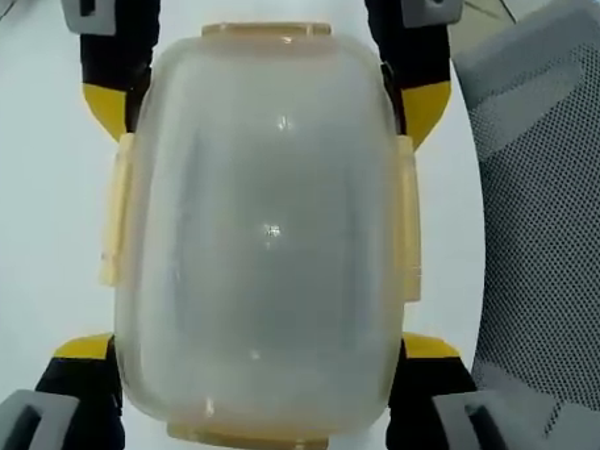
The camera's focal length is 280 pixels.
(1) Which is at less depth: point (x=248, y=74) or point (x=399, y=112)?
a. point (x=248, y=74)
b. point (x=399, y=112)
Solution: b. point (x=399, y=112)
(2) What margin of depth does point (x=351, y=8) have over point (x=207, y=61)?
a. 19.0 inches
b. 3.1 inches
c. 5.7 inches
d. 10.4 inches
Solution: b. 3.1 inches
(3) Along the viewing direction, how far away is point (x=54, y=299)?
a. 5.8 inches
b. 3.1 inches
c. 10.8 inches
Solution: a. 5.8 inches
